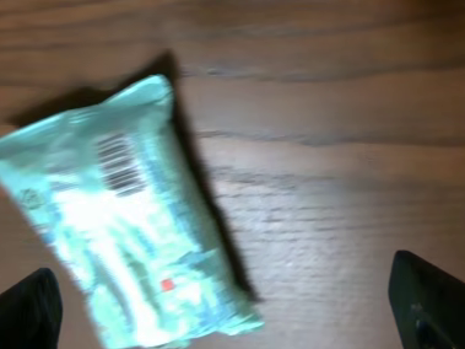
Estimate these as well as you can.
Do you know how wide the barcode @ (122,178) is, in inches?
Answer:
My estimate is 0.5 inches.
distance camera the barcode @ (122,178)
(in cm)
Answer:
Its depth is about 14.8 centimeters.
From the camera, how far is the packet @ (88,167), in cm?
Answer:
About 14.8 centimeters from the camera.
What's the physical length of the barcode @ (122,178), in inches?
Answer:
About 0.9 inches.
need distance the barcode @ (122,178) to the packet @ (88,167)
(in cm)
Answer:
Close to 1.3 centimeters.
